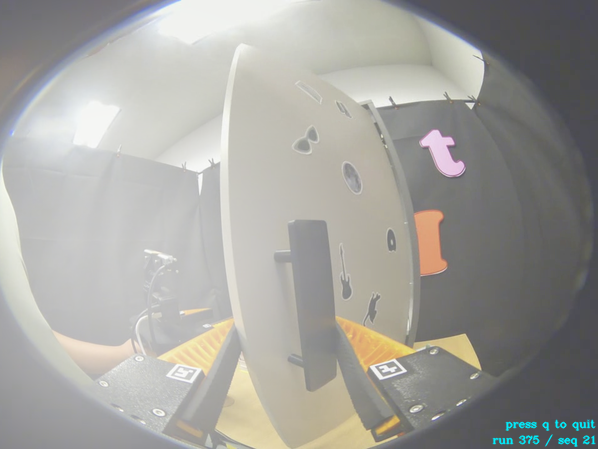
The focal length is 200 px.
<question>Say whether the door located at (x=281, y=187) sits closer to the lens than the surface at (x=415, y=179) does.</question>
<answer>Yep</answer>
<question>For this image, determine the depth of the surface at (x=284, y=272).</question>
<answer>About 0.135 metres</answer>
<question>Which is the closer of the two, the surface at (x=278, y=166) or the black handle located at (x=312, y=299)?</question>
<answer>The black handle located at (x=312, y=299)</answer>
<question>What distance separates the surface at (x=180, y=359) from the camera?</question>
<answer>About 0.066 metres</answer>
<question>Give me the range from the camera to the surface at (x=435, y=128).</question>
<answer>About 0.665 metres</answer>
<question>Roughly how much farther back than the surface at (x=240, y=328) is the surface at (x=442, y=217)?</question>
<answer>About 0.535 metres</answer>
